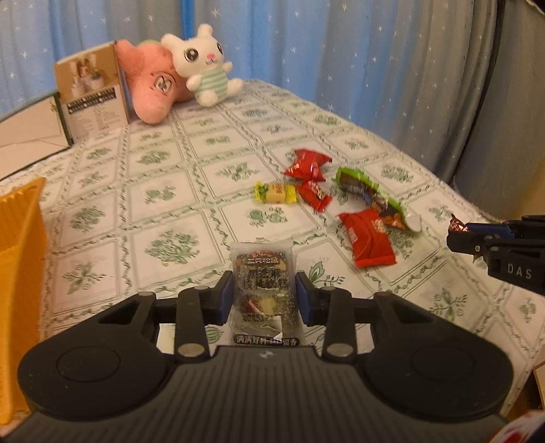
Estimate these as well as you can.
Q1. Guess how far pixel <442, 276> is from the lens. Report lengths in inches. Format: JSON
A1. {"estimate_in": 7.9}

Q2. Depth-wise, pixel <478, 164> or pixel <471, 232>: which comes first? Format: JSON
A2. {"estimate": "pixel <471, 232>"}

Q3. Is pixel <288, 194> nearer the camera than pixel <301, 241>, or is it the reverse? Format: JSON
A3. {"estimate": "pixel <301, 241>"}

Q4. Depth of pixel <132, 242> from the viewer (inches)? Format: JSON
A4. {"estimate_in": 9.1}

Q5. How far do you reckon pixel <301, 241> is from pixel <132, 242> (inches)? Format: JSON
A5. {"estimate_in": 6.6}

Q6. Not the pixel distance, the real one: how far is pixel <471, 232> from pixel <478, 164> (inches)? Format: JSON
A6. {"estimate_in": 41.3}

